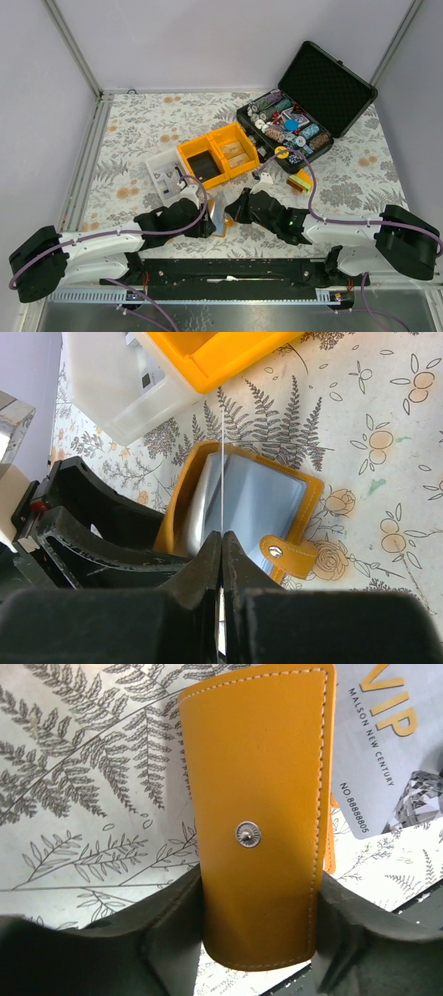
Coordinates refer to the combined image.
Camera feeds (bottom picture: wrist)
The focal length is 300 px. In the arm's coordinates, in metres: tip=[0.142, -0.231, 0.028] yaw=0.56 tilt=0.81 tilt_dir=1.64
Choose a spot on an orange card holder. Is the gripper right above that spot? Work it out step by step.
Orange card holder: at (259, 801)
Going straight down, the gripper lands at: (242, 860)
Error right in the picture ≈ -0.020 m, ignoring height (the point only appears right of the landing spot because of the viewpoint)
Error up in the picture ≈ 0.037 m
Picture right, in the arm's axes = (cos(yaw), sin(yaw)) = (cos(0.56), sin(0.56)) = (0.847, 0.531)
Picture up, in the arm's axes = (-sin(yaw), cos(yaw)) = (-0.531, 0.847)
Move = error right × picture right + error up × picture up = -0.020 × (0.847, 0.531) + 0.037 × (-0.531, 0.847) = (-0.037, 0.021) m
New position = tip + move = (0.142, -0.231) + (-0.037, 0.021) = (0.105, -0.210) m
Length of the move = √((-0.037)² + 0.021²) = 0.043 m
Lined up (within 0.02 m)? 0.043 ≥ 0.02, so no
